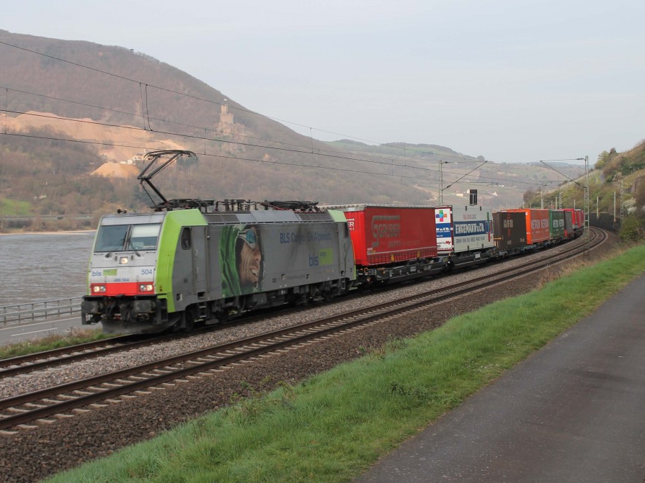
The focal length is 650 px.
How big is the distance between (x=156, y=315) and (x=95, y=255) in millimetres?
2386

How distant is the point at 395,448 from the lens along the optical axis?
702 centimetres

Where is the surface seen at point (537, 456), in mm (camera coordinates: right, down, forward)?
(2200, 2201, 6760)

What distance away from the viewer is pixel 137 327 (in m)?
16.1

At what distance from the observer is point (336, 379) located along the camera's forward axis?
417 inches

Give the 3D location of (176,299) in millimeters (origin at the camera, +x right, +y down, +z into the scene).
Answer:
(-3681, 1468, 16322)

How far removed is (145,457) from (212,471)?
1082 millimetres

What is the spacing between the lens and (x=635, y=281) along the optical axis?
72.9ft

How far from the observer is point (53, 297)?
145 feet

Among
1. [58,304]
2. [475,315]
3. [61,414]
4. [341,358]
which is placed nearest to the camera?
[61,414]

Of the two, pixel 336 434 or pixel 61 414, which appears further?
pixel 61 414

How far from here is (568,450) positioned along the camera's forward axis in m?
6.90

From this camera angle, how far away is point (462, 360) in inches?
422

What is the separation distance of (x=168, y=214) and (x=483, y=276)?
19.1 metres

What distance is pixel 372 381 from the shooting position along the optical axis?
942cm

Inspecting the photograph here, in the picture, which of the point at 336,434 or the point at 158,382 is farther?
the point at 158,382

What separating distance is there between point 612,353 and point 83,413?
29.5ft

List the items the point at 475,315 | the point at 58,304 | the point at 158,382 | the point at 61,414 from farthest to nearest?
1. the point at 58,304
2. the point at 475,315
3. the point at 158,382
4. the point at 61,414

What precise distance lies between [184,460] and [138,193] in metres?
19.7

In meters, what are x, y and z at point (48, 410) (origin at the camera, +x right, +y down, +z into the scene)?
(-4.22, 2.61, 9.99)

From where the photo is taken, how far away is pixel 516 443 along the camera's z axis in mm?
7133

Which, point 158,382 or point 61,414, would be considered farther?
point 158,382

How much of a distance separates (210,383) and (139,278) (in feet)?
16.9
